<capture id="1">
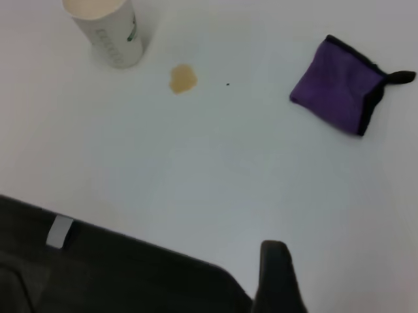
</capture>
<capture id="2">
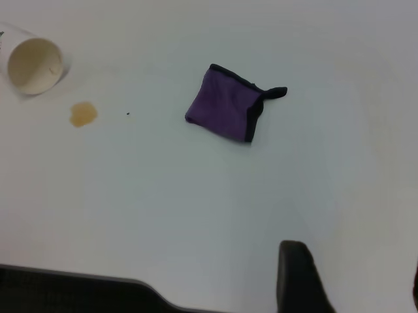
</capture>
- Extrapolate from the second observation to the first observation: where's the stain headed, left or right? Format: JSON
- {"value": "right"}
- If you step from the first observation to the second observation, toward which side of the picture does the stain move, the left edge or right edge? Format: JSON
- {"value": "left edge"}
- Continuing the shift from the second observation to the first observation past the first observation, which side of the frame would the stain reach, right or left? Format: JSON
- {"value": "right"}
